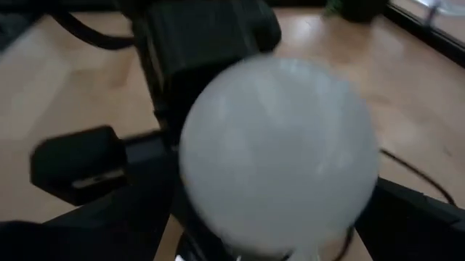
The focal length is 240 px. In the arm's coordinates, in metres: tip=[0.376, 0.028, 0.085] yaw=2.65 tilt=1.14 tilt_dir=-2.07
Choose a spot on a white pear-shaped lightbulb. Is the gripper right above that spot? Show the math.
White pear-shaped lightbulb: at (278, 148)
Spot straight below the gripper: (257, 171)
Error right in the picture ≈ 0.001 m
Error up in the picture ≈ -0.021 m, after correcting for the viewing angle (in raw pixels, the point is above the landing spot)
Picture right, in the arm's axes = (cos(yaw), sin(yaw)) = (cos(2.65), sin(2.65)) = (-0.882, 0.472)
Picture up, in the arm's axes = (-sin(yaw), cos(yaw)) = (-0.472, -0.882)
Move = error right × picture right + error up × picture up = 0.001 × (-0.882, 0.472) + (-0.021) × (-0.472, -0.882) = (0.009, 0.019) m
Target = tip + move = (0.376, 0.028) + (0.009, 0.019) = (0.385, 0.047) m
Length of the move = √(0.009² + 0.019²) = 0.021 m
Lined up (within 0.02 m)? 0.021 ≥ 0.02, so no
